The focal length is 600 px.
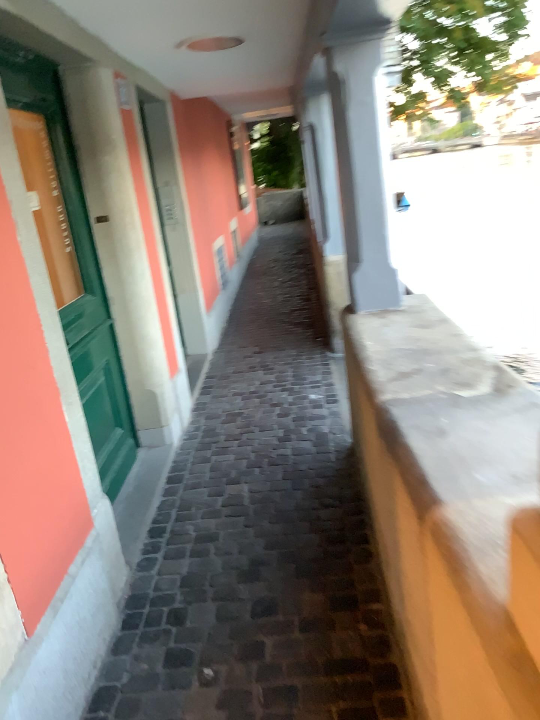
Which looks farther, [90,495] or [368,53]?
[368,53]

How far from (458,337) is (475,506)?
3.46 feet

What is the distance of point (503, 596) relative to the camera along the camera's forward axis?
0.90m

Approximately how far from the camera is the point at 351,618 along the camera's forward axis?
189 cm

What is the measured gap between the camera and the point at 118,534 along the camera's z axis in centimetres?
243

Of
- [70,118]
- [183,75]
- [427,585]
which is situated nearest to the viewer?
[427,585]

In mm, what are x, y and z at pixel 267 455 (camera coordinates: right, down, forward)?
(-8, 528, 3062)

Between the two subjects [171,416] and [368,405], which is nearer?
[368,405]

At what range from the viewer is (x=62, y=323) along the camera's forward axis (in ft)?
8.10

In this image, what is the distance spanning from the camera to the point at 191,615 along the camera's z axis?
2.01 m

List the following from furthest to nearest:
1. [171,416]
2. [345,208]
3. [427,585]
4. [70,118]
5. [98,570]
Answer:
[171,416] > [70,118] > [345,208] > [98,570] > [427,585]

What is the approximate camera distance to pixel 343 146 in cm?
247

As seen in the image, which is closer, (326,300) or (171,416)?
(171,416)

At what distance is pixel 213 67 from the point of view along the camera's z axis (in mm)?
3777

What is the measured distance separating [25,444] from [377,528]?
3.90ft

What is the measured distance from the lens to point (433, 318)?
2373mm

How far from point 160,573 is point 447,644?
1398 millimetres

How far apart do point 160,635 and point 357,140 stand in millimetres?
1984

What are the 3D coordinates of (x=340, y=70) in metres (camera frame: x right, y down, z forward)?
(0.29, -1.14, 2.42)

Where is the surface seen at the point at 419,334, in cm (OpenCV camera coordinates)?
(54, -6, 217)

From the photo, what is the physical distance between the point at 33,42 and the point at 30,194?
3.10 feet

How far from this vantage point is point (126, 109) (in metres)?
3.04

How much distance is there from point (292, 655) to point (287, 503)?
86cm
